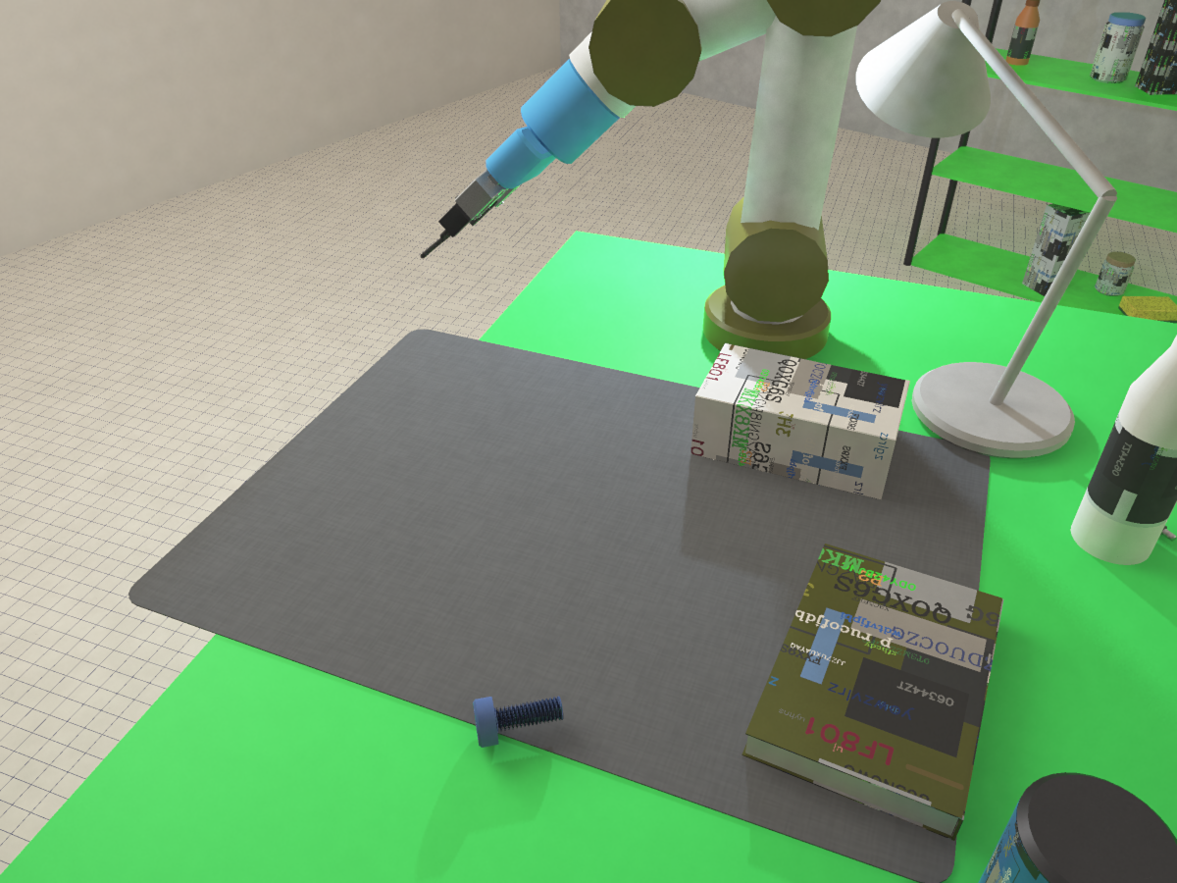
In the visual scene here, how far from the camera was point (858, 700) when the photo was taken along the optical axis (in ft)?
1.974

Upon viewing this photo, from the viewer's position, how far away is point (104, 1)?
2.554 meters

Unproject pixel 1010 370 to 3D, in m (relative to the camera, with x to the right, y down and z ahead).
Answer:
(0.385, -0.065, 0.843)

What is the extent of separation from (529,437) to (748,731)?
1.233ft

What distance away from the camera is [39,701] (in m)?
1.387

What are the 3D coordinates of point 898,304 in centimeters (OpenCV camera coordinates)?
(36.1, -15.9, 107.6)

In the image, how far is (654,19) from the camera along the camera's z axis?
83.2cm

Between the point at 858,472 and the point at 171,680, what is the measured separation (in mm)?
1127

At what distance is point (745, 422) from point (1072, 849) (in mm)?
435

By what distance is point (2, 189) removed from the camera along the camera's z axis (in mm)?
2530

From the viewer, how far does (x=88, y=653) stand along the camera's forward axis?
1.460 metres

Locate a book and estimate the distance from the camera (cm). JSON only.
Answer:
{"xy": [881, 689], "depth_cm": 60.9}

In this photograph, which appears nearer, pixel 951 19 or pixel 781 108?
pixel 781 108

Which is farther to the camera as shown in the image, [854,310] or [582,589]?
[854,310]

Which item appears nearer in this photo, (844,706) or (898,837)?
(898,837)

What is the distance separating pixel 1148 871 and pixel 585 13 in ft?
13.230

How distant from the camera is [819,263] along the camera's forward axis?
90.4 cm

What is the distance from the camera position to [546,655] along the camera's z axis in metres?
0.661
